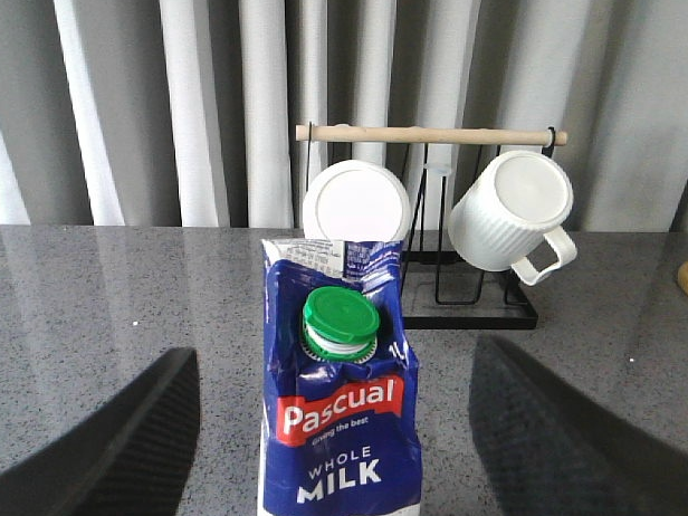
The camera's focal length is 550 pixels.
What is the Euclidean distance between the spot at (x=48, y=342) and the spot at (x=155, y=413)? Use centimetres.

about 46.5 centimeters

What's the range from the camera to the spot at (x=48, y=342)? Use centimetres.

about 49.2 centimeters

depth from camera for the spot at (x=53, y=488)
Use centimetres.

about 6.8 centimeters

Which object lies further away from the lens, the spot at (x=155, y=413) or the spot at (x=49, y=154)?

the spot at (x=49, y=154)

depth from camera for the spot at (x=410, y=91)
Use centimetres.

about 63.8 centimeters

What's the depth to the spot at (x=112, y=96)? Use centimetres.

about 60.6 centimeters

Please tell me the depth of the spot at (x=139, y=481) as seen from the camera. Use centimetres.

about 8.4 centimeters

Roughly how far is the spot at (x=410, y=91) from the spot at (x=49, y=154) in the actual scene? Use centimetres.

about 43.3 centimeters

